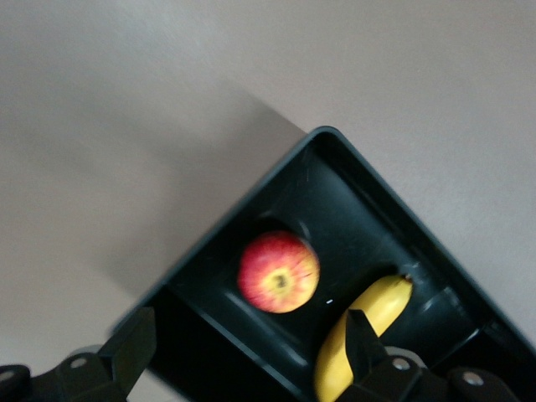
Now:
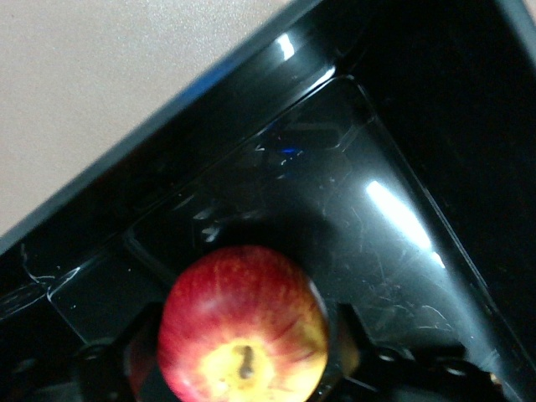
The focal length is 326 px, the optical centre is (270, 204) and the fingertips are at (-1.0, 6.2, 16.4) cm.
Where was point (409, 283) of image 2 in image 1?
[360, 236]
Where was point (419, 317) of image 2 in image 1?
[368, 253]
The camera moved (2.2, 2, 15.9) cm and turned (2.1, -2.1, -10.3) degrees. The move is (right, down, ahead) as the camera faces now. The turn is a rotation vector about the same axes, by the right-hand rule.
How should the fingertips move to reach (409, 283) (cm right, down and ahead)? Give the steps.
Match in image 1: (360, 236)
Lens distortion: small
With the camera's turn undone = (360, 236) rotated by (-2.1, 2.1, 10.3) degrees = (365, 265)
Disparity in x = 365 - 409 = -44 px
Pixels from centre = 365 - 270 = 95 px
Depth = (focal length * move right - pixels from centre * move ahead) / disparity = (326 * 2.2 - 95 * 15.9) / (-44) = (717.2 - 1510.5) / (-44) = -793.3 / (-44) = 18.0 cm
Right of the camera = (x - centre x) * depth / focal length = (409 - 270) * 18.0 / 326 = 7.7 cm
Down from the camera = (y - centre y) * depth / focal length = (283 - 204) * 18.0 / 326 = 4.4 cm
Offset = (right, down, depth) - fingertips = (7.7, 4.4, 18.0) - (-1.0, 6.2, 16.4) = (8.7, -1.8, 1.6) cm
Would closing now pinch that exact spot? no
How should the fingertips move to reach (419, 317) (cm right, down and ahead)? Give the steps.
Match in image 1: (368, 253)
Lens distortion: small
With the camera's turn undone = (368, 253) rotated by (-2.1, 2.1, 10.3) degrees = (370, 284)
Disparity in x = 370 - 419 = -49 px
Pixels from centre = 370 - 270 = 100 px
Depth = (focal length * move right - pixels from centre * move ahead) / disparity = (326 * 2.2 - 100 * 15.9) / (-49) = (717.2 - 1590) / (-49) = -872.8 / (-49) = 17.8 cm
Right of the camera = (x - centre x) * depth / focal length = (419 - 270) * 17.8 / 326 = 8.1 cm
Down from the camera = (y - centre y) * depth / focal length = (317 - 204) * 17.8 / 326 = 6.2 cm
Offset = (right, down, depth) - fingertips = (8.1, 6.2, 17.8) - (-1.0, 6.2, 16.4) = (9.1, 0.0, 1.4) cm
Would closing now pinch that exact spot? no
